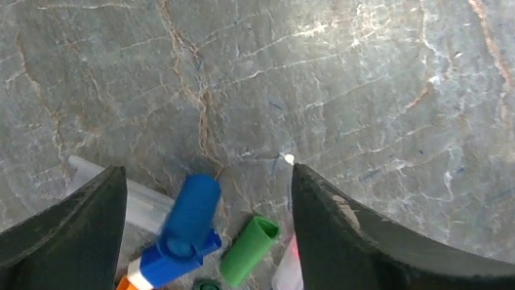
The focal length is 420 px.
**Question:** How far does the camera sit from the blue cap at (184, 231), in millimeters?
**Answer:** approx. 146 millimeters

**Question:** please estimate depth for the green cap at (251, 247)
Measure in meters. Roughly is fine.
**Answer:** approx. 0.17 meters

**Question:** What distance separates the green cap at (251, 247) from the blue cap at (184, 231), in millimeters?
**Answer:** approx. 35 millimeters

